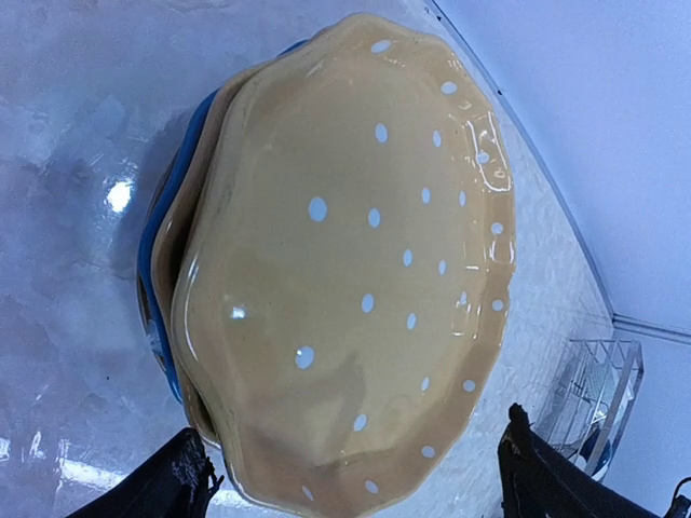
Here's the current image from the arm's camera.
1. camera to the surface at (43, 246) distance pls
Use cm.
about 12 centimeters
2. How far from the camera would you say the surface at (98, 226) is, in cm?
about 13 centimeters
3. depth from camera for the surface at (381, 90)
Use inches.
about 6 inches
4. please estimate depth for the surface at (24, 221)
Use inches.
about 4 inches
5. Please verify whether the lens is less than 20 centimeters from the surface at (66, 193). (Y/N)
Y
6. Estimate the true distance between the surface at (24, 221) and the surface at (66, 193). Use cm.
about 2 centimeters
